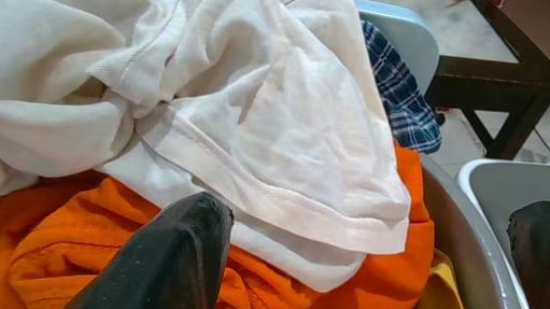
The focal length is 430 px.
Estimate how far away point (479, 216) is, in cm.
30.0
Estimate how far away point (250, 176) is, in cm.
15.6
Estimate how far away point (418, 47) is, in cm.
36.2
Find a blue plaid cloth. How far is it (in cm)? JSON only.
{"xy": [411, 115], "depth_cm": 34.6}
